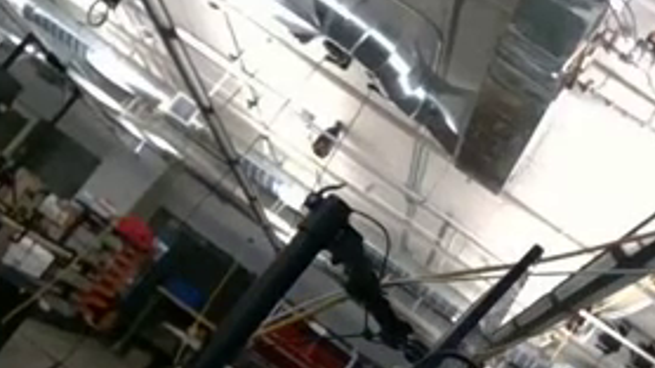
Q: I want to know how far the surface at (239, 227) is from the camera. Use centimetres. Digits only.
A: 454.8
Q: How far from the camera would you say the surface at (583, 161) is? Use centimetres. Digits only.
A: 346.9
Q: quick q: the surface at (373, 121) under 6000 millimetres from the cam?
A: Yes
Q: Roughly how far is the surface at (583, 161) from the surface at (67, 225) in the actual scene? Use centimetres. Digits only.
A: 274.2
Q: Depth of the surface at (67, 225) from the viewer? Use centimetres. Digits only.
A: 429.5
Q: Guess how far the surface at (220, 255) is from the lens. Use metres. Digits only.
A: 4.499
